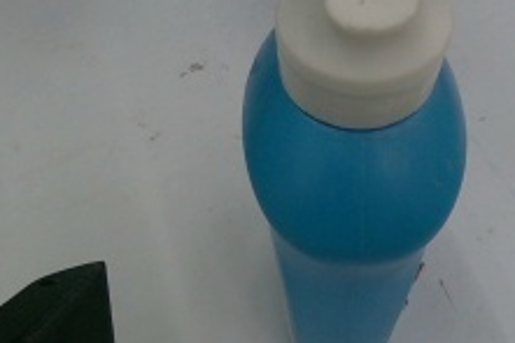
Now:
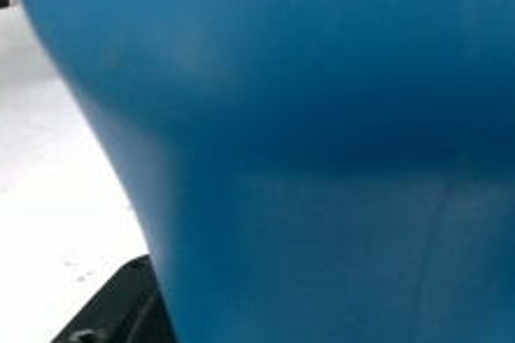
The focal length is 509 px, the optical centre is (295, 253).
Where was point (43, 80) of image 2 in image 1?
out of view
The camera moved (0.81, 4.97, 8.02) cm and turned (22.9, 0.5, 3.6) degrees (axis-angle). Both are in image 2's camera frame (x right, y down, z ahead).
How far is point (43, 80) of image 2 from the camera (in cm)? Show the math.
In image 1: out of view, so can't triangulate
Depth by eye ≈ 39.7 cm
